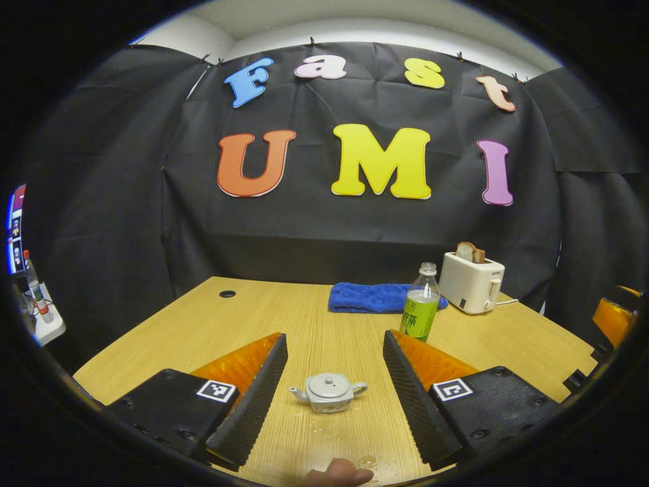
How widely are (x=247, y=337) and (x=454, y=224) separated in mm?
726

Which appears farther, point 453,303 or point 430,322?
point 453,303

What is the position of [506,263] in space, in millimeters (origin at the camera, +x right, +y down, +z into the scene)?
(709, 84, 624)

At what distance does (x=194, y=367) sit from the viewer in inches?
10.53

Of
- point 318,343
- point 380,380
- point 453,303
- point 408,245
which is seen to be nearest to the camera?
point 380,380

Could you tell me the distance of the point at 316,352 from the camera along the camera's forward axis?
364mm

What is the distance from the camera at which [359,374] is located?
0.30 m

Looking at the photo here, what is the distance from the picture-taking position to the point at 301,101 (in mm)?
670

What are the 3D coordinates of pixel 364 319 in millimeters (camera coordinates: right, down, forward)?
(97, 213, 497)

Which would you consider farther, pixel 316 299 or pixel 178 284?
pixel 178 284

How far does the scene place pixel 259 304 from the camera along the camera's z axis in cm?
55.8

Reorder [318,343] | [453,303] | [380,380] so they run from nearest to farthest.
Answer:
[380,380] < [318,343] < [453,303]

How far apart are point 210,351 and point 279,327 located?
173 millimetres

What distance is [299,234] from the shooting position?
70.7cm

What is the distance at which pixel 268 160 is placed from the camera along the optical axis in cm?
70.2

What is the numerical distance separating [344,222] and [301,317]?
0.36m

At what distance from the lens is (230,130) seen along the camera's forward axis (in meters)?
0.70

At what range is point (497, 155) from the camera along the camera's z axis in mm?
567

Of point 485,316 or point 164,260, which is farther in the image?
point 164,260

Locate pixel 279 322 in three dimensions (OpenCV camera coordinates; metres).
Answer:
(-0.108, 0.210, 0.472)

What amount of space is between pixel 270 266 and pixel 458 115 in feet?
3.27

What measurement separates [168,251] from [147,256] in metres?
0.11

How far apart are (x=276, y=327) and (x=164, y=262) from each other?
2.072 ft
